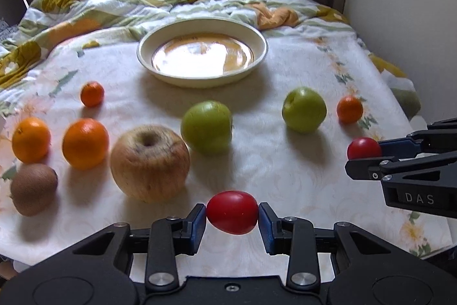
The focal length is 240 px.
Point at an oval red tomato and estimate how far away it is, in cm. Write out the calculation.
Location: (231, 212)
Opposite edges: (232, 190), (232, 234)
Apparent span = 234 − 190 = 44 px
True span ≈ 2.6 cm
Distance = focal length × true span / apparent span = 240 × 2.6 / 44 = 14.2 cm
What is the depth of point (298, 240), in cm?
8.5
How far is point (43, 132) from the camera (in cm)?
22.6
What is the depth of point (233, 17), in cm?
75.1
